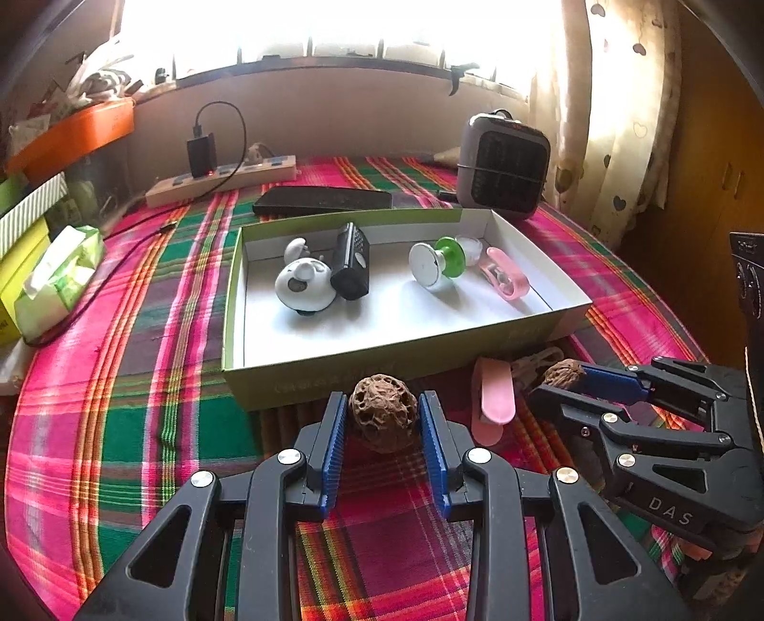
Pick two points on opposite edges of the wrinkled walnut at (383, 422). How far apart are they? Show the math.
Actual size ≈ 3.2 cm
Opposite edges: (381, 374), (385, 454)
Apparent size = √((385 − 381)² + (454 − 374)²) = 80 px
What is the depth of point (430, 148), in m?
0.56
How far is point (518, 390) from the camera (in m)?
0.16
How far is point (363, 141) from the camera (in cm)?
51.4
